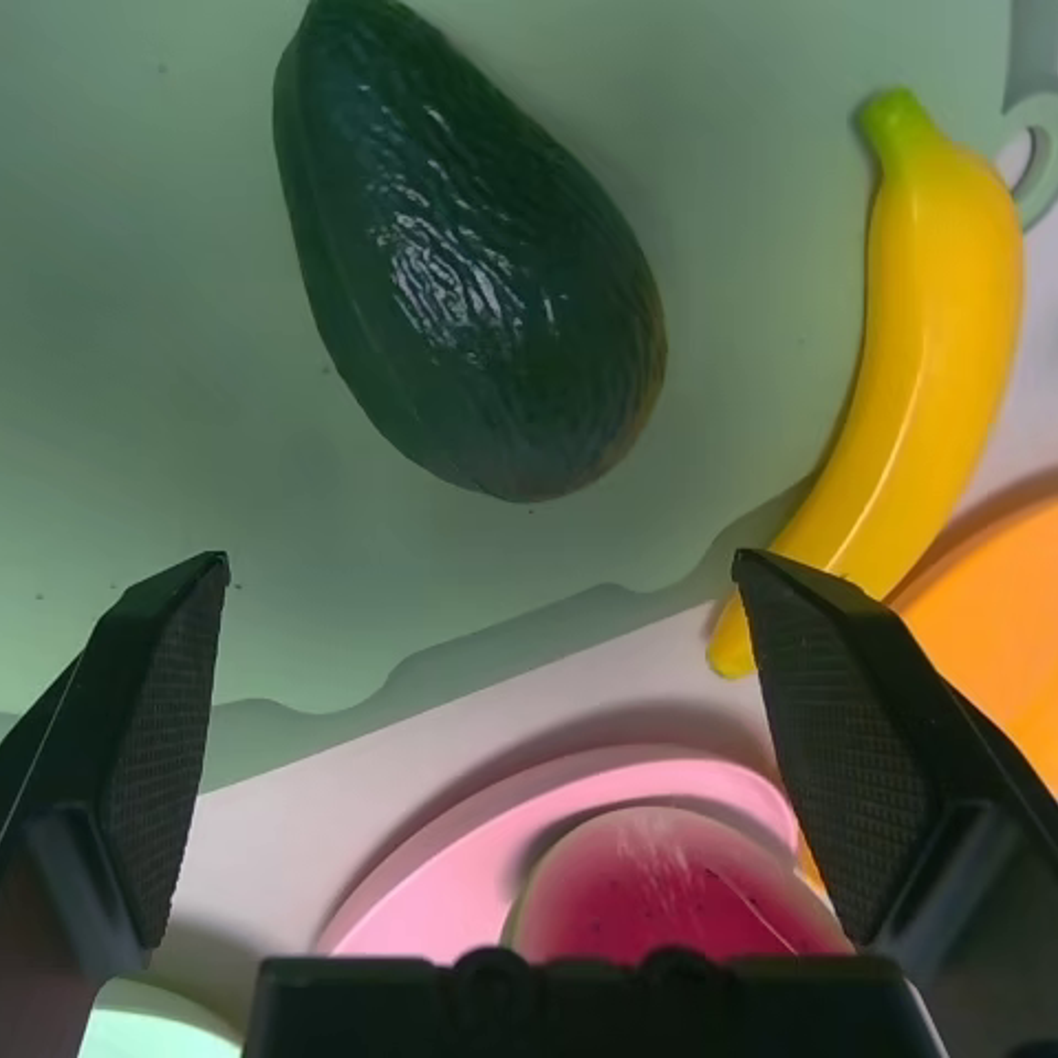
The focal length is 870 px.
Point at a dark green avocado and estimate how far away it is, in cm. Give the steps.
Location: (470, 254)
Endpoints: (289, 42), (609, 469)
Size in the image = √((609 - 289)² + (469 - 42)²) = 534 px
Real size ≈ 9.7 cm
Depth = focal length · real size / size in the image = 870 · 9.7 / 534 = 15.8 cm
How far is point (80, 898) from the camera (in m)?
0.083
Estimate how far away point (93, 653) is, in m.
0.097
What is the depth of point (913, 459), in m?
0.233
